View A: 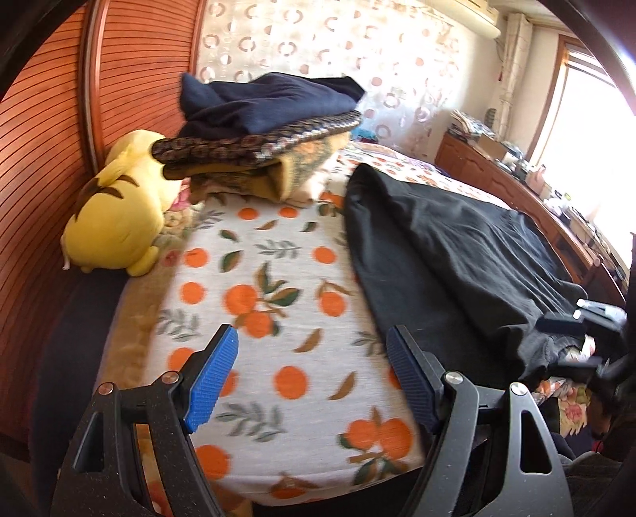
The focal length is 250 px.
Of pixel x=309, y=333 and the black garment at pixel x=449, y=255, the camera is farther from the black garment at pixel x=449, y=255.
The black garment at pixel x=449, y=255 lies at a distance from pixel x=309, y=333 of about 17.0cm.
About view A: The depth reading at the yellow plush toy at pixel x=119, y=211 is 33.9cm.
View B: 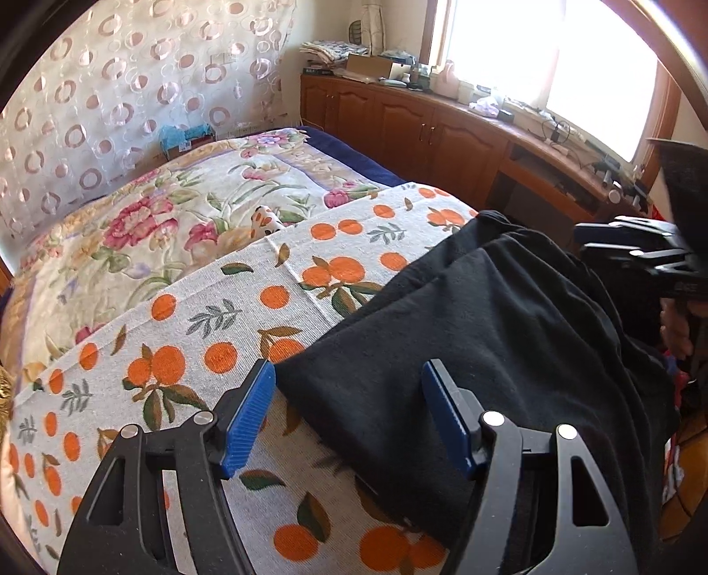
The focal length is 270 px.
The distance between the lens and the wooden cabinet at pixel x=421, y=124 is 110.7cm.
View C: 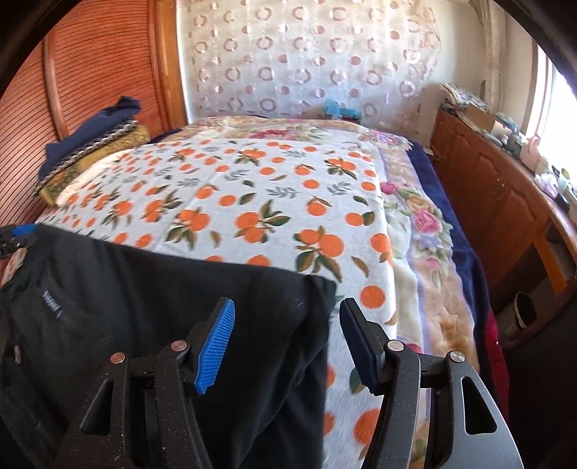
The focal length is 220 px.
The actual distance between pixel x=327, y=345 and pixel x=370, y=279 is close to 6.7cm.
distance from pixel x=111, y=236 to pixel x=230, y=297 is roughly 17.3cm
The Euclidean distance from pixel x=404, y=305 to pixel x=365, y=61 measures 188.3cm.
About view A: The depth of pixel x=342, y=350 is 15.7cm.
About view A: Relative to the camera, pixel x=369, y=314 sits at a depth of 18.2cm.
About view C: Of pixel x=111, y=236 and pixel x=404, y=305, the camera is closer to pixel x=111, y=236.
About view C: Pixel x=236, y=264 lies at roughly 16.5cm from the camera.
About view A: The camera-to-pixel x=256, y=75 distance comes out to 147.4cm.
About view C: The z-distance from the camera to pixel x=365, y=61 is 128.4cm.
